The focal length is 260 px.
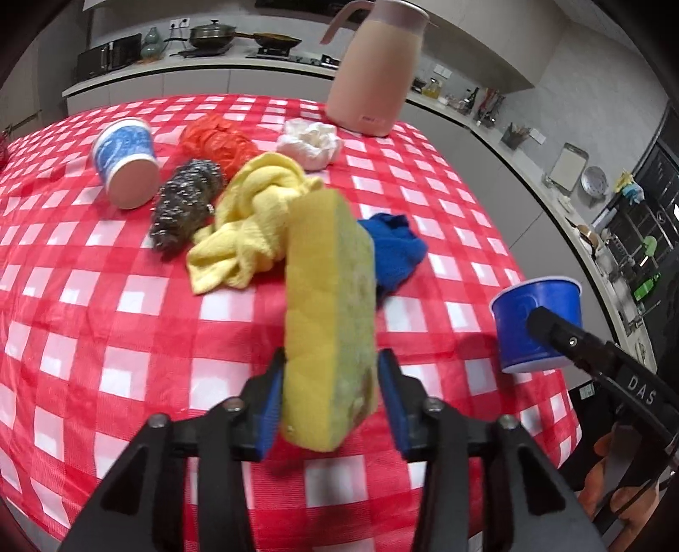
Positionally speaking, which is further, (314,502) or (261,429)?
(314,502)

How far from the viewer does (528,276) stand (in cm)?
112.5

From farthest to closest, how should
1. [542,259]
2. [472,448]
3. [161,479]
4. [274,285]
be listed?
[542,259] > [274,285] > [472,448] > [161,479]

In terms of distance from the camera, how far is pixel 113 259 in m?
0.147

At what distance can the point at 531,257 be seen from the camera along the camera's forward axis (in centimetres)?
110.0

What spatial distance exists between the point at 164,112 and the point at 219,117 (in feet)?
0.774

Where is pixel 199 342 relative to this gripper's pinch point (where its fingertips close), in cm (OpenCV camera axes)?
(-7.9, -0.3, 0.8)

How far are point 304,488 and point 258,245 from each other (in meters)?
0.144

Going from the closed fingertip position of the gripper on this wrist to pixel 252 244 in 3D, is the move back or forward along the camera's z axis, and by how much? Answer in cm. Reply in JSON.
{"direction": "forward", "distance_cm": 2.2}

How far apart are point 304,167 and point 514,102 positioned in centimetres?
254.0

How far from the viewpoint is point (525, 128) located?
1362mm

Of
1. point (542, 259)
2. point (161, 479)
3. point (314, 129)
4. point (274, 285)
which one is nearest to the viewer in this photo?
point (161, 479)

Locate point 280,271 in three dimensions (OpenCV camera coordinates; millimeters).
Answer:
(-36, -13, 182)

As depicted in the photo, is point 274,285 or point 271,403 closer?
point 271,403

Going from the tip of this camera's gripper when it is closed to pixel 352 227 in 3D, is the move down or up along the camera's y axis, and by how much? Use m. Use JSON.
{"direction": "up", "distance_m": 0.061}

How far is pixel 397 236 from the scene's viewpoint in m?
0.193

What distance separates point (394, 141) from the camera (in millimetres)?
406

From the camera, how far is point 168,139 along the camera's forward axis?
0.239 metres

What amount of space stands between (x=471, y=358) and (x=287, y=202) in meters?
0.182

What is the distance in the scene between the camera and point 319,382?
91 mm

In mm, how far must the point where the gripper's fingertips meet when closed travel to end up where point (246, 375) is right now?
51

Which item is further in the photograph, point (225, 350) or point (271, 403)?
point (225, 350)

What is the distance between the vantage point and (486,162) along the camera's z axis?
1.344 metres

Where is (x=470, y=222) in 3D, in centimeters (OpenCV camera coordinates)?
(19.3, -9.3, 31.3)

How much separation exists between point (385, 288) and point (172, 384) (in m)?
0.146

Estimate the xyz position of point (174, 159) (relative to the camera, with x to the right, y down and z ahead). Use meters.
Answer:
(-0.179, -0.149, 0.229)

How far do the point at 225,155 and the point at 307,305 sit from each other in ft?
0.602
